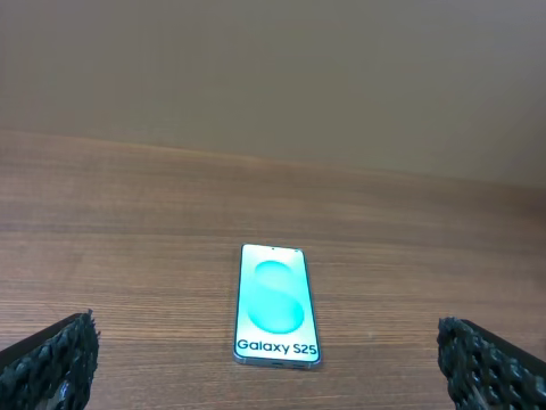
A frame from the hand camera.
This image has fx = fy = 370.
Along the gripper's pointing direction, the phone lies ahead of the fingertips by 15.8 cm.
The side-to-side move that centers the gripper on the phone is 0.1 cm right.
